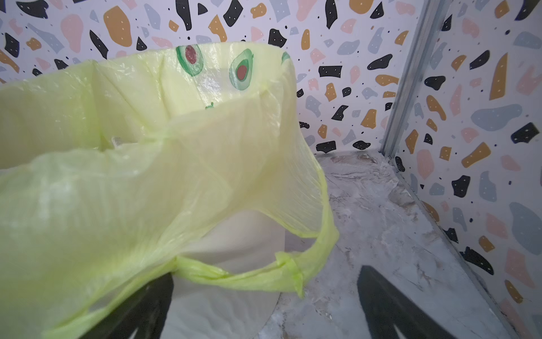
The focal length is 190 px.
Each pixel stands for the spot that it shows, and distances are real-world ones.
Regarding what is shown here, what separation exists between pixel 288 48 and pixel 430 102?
319 mm

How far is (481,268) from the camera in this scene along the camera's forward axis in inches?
12.42

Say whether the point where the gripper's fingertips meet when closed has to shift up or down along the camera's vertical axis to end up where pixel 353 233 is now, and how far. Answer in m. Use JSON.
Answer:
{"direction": "down", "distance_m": 0.063}

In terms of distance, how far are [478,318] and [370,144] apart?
0.391m

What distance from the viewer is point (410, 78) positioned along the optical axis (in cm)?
42.2

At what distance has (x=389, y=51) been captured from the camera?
0.412m

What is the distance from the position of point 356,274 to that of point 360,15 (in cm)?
45.0

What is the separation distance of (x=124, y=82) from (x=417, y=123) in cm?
56.7

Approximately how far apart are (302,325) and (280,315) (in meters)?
0.031

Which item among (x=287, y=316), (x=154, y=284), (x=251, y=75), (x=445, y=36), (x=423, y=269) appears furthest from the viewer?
(x=445, y=36)

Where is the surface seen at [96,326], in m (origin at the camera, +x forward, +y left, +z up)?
(0.061, 0.055, -0.048)

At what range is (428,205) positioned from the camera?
42.4cm

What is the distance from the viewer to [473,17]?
1.012ft

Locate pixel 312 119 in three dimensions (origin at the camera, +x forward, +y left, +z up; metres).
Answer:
(0.510, -0.122, 0.123)

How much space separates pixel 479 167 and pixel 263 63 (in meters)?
0.386

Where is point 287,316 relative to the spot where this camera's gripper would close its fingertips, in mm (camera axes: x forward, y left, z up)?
(177, -29, -148)

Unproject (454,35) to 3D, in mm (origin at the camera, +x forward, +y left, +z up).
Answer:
(340, -337, 222)

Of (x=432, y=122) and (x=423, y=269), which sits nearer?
(x=423, y=269)

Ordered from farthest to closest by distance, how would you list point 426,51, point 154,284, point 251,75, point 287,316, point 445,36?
point 426,51
point 445,36
point 287,316
point 251,75
point 154,284

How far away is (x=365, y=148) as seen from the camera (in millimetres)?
556

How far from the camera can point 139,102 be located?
0.257 metres

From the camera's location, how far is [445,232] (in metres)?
0.382

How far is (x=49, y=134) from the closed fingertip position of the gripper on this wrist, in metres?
0.256

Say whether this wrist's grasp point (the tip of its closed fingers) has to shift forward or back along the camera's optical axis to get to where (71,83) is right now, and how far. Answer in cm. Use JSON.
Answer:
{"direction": "forward", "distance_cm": 11.1}

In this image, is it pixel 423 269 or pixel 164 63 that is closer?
pixel 164 63

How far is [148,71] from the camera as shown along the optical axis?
0.248 meters

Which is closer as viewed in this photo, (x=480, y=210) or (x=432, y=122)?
(x=480, y=210)
